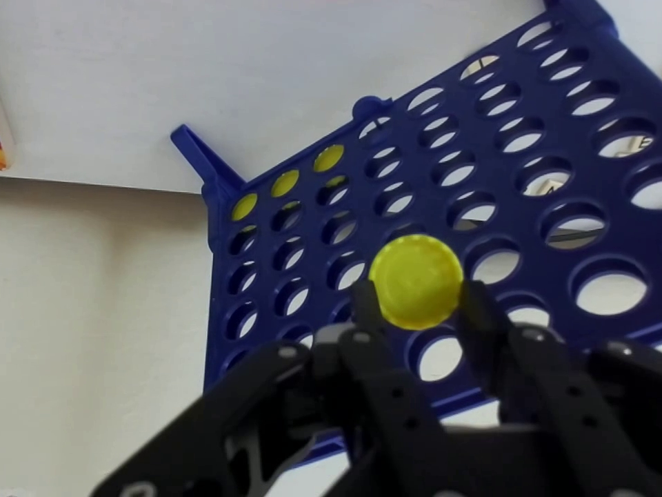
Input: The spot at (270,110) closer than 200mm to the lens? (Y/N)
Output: N
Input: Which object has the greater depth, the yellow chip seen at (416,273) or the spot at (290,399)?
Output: I think the yellow chip seen at (416,273).
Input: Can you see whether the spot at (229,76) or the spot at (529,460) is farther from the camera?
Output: Farther: the spot at (229,76)
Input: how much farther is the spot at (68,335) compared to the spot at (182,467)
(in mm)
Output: 282mm.
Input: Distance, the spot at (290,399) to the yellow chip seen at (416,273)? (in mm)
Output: They're about 72mm apart.
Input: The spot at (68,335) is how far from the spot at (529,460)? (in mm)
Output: Roughly 359mm in a straight line.
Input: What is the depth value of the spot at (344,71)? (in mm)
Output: Maybe 349mm.
